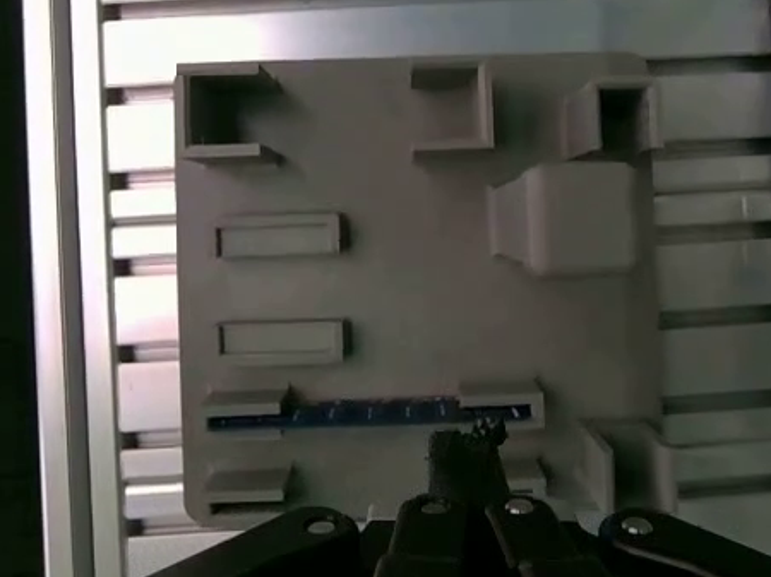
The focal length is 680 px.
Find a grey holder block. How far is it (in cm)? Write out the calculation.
Position in the image: (562, 220)
Opposite edges: (559, 163), (564, 275)
Apparent size = sqrt((564 - 559)**2 + (275 - 163)**2) = 112 px
True size ~ 2.8 cm
Depth = focal length * true size / apparent size = 680 * 2.8 / 112 = 17.0 cm
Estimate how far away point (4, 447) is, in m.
1.08
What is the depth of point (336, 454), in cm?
30.3
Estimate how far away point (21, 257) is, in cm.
108.6
